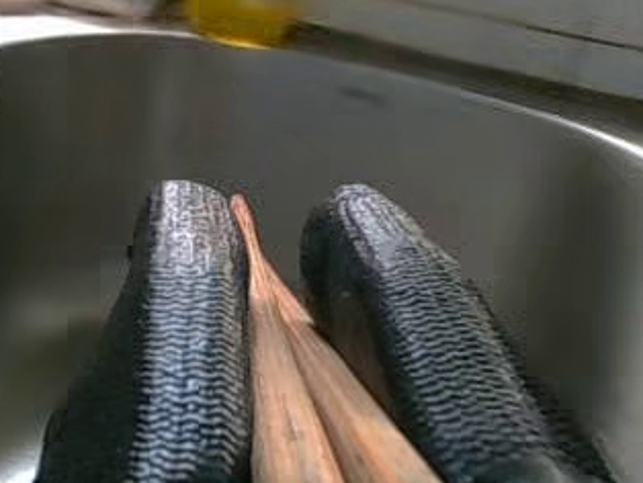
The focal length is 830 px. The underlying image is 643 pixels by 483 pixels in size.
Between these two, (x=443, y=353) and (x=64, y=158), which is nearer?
(x=443, y=353)

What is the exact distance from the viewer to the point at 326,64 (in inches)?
20.13

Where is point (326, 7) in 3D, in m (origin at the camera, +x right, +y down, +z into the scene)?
(0.004, -0.157, 0.549)

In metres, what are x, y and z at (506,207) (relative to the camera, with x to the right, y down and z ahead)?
(0.107, -0.021, 0.508)

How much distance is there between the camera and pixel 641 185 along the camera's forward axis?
46.0 cm

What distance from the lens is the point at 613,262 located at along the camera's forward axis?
1.550 ft

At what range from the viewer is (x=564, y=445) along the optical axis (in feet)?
0.215

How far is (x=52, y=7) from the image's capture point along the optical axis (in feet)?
1.655

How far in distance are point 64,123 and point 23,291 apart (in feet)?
0.353

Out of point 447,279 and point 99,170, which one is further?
point 99,170

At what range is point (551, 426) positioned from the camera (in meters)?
0.066

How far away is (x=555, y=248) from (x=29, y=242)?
0.308 metres

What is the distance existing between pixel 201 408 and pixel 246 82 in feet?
1.530

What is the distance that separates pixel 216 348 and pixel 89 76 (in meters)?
0.444

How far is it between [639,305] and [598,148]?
86 mm

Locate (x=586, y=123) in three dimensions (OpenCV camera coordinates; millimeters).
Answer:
(149, -68, 492)

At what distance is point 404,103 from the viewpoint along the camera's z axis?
19.97 inches

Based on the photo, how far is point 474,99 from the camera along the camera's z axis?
0.499m

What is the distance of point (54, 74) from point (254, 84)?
0.411ft

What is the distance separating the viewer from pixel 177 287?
2.82 inches

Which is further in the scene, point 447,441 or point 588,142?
point 588,142
